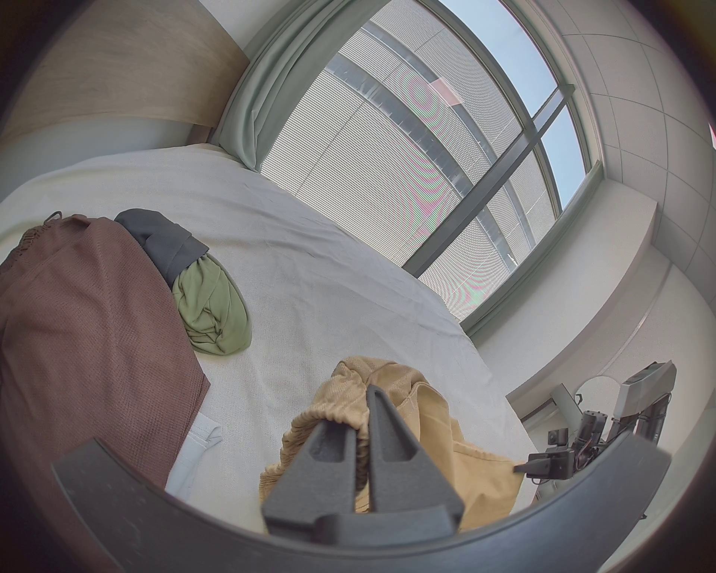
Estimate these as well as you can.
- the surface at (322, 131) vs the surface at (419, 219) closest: The surface at (322, 131).
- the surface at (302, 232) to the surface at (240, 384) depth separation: 442 mm.
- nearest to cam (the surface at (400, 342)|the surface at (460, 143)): The surface at (400, 342).
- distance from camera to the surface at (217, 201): 408 mm.
